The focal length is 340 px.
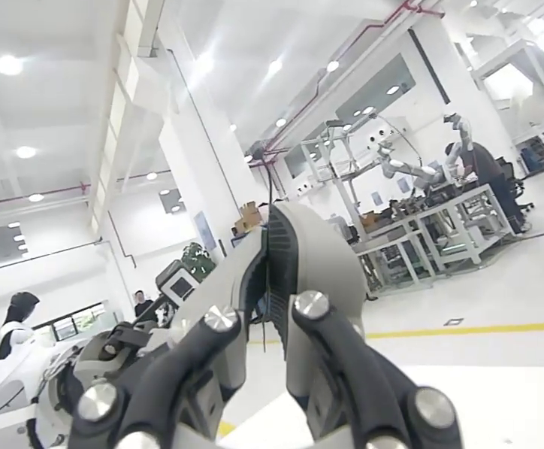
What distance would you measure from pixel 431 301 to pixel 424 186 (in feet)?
4.866

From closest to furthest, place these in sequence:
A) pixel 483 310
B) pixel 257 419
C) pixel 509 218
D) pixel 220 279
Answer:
pixel 220 279 < pixel 257 419 < pixel 483 310 < pixel 509 218

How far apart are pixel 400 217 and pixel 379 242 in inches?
16.27

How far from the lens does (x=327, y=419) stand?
0.077 m

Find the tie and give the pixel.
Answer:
(267, 313)

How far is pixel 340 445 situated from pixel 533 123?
7044 millimetres

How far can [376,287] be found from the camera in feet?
14.613

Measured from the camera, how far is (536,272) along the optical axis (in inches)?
111.28

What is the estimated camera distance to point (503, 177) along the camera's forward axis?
403.6 centimetres

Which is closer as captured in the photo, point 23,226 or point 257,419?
point 257,419

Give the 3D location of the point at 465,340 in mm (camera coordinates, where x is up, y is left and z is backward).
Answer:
(-757, -1264, -2207)

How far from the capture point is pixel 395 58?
6.100 metres

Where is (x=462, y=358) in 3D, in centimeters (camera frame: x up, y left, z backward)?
(-79.9, -113.6, -201.5)

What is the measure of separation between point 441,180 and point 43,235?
6588mm

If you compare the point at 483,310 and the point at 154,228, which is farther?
the point at 154,228

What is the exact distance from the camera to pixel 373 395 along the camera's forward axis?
6.6 centimetres

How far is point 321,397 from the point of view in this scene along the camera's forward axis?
0.080 metres

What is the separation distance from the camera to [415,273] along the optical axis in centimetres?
385.6
